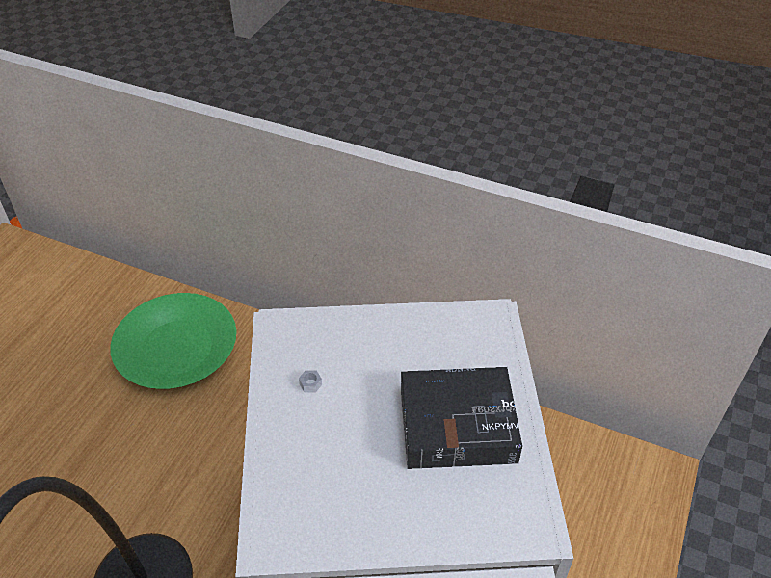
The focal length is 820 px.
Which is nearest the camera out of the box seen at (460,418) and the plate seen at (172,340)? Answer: box
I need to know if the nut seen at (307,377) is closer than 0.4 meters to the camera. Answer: No.
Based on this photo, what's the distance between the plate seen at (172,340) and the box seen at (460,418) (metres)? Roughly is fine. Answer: 0.7
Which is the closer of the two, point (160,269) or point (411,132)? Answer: point (160,269)
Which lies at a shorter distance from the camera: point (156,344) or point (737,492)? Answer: point (156,344)
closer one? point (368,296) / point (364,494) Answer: point (364,494)
